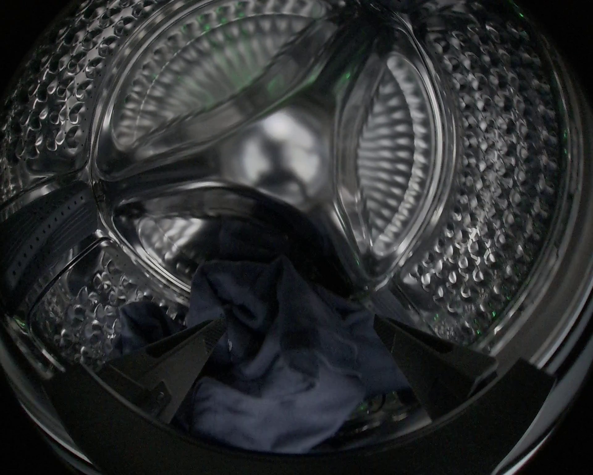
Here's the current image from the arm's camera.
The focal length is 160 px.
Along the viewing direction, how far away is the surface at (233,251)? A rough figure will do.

18 cm.

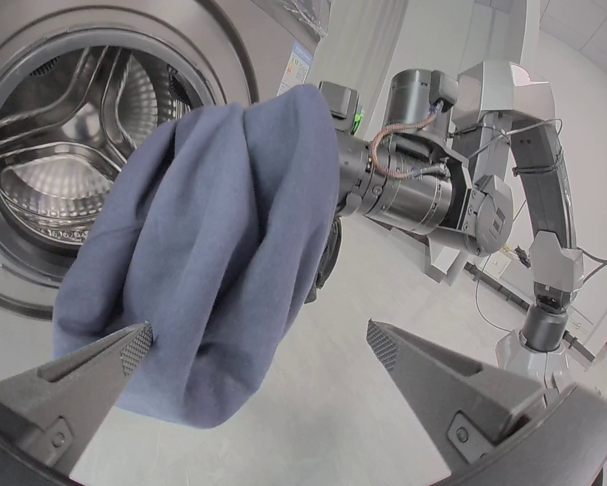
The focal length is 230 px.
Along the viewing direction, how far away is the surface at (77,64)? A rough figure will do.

21 cm.

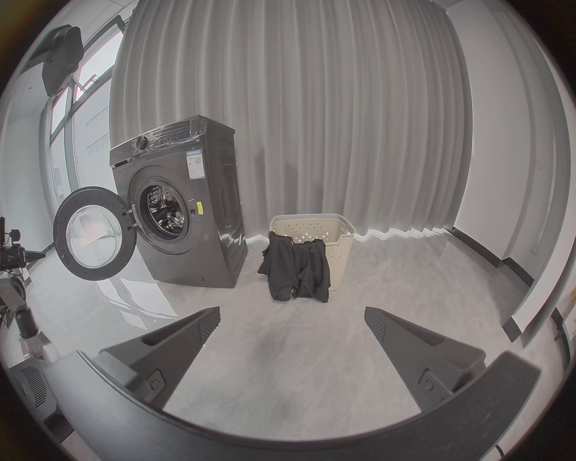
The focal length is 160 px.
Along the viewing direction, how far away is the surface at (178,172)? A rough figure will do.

52 cm.

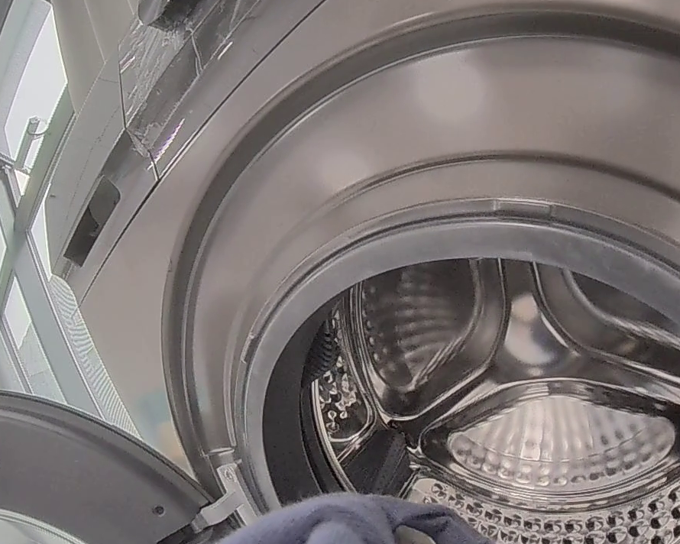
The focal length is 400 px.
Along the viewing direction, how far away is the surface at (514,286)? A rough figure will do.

41 cm.

